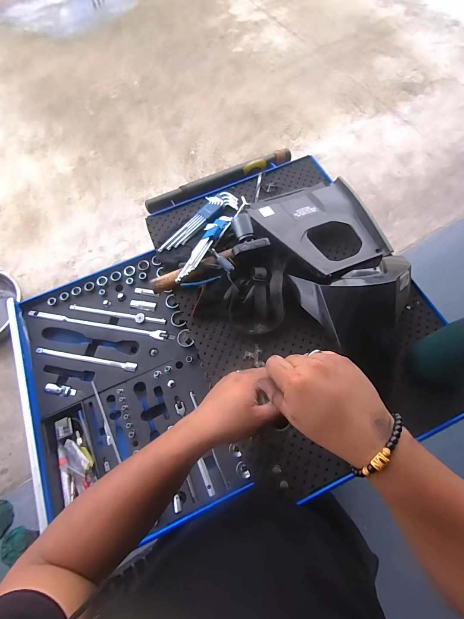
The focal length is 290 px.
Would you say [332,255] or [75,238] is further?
[75,238]

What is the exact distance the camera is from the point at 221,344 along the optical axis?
58.2cm

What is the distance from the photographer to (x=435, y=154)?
2081 mm

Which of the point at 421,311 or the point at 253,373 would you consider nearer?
the point at 253,373

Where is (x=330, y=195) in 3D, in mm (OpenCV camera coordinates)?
(232, -267, 684)

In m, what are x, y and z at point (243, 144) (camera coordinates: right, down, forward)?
(0.085, -1.232, 2.170)

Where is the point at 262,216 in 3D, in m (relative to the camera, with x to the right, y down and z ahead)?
(0.068, -0.205, 0.643)

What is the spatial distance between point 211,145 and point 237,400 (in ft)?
7.508

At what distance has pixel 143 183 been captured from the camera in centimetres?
203.6

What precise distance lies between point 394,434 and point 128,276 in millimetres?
659

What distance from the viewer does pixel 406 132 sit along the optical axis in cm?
215.8

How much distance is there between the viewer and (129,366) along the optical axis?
653 mm

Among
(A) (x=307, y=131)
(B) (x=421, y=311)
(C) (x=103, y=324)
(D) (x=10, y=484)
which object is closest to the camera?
(B) (x=421, y=311)

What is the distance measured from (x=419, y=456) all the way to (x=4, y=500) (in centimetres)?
181.5

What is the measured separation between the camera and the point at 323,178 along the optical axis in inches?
29.04

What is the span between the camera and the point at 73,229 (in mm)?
1977

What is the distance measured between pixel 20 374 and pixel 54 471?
21.2 centimetres

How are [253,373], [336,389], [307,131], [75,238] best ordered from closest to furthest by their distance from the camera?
[336,389] < [253,373] < [75,238] < [307,131]

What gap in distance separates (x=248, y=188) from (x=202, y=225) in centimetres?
16.6

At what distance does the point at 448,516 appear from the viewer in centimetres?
25.9

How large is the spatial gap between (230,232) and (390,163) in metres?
1.925

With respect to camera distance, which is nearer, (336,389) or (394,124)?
(336,389)

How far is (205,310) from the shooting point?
1.969ft
